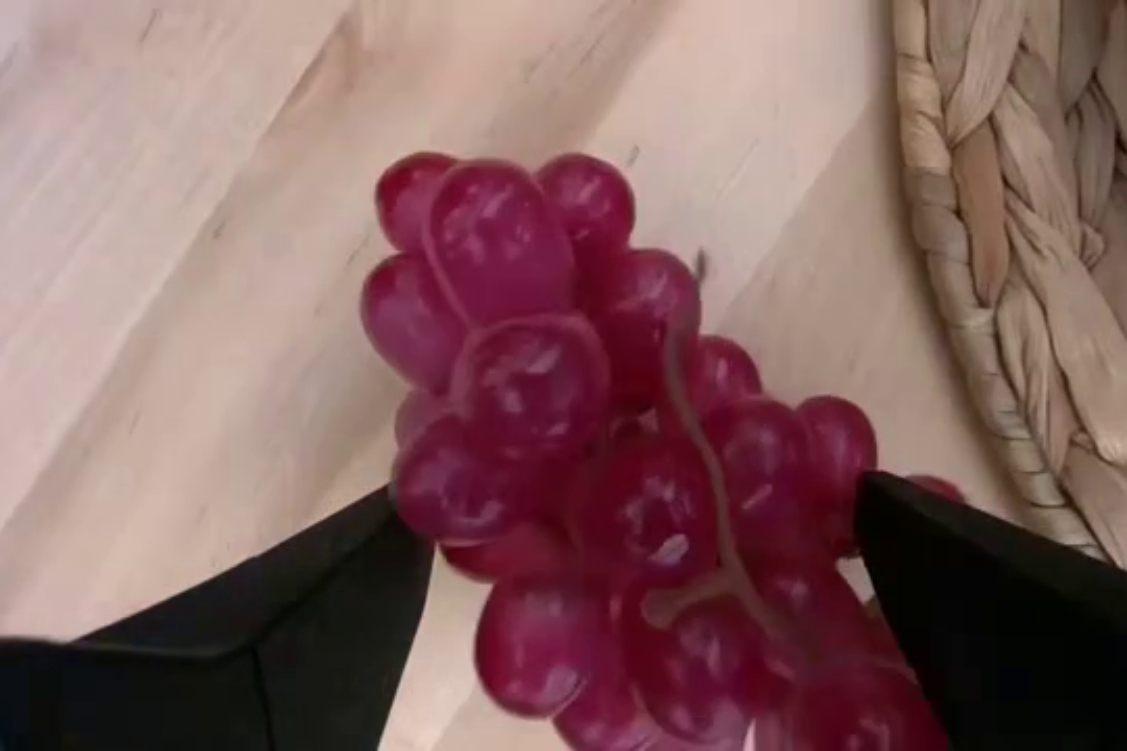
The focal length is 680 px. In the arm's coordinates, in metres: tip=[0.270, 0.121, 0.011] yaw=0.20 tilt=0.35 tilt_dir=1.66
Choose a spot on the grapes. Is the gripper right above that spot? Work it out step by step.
Grapes: pixel (627, 520)
Spot straight below the gripper: (656, 493)
Gap right in the picture ≈ -0.008 m
Gap up in the picture ≈ 0.003 m
Picture right, in the arm's axes = (cos(yaw), sin(yaw)) = (cos(0.20), sin(0.20)) = (0.980, 0.199)
Picture up, in the arm's axes = (-sin(yaw), cos(yaw)) = (-0.199, 0.980)
Move = gap right × picture right + gap up × picture up = -0.008 × (0.980, 0.199) + 0.003 × (-0.199, 0.980) = (-0.008, 0.001) m
Target = tip + move = (0.270, 0.121) + (-0.008, 0.001) = (0.262, 0.122) m
Distance to move = √((-0.008)² + 0.001²) = 0.008 m
Lined up (within 0.02 m)? 0.008 < 0.02, so yes
